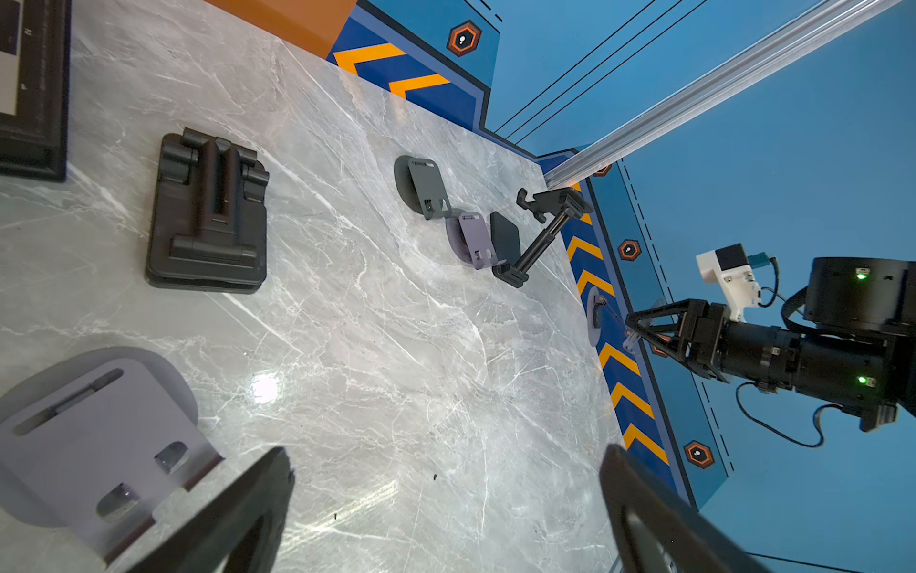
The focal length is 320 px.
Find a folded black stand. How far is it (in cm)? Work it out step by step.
Pixel: (209, 213)
Endpoints: (204, 290), (215, 136)
Size in pixels = sqrt((215 - 204)**2 + (290 - 136)**2) = 154 px
Physical size ~ 11.1 cm
Distance from the camera = focal length * physical size / size in pixels = 320 * 11.1 / 154 = 23.1 cm
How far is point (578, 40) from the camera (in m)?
0.454
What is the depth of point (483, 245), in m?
0.466
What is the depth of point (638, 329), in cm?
42.0
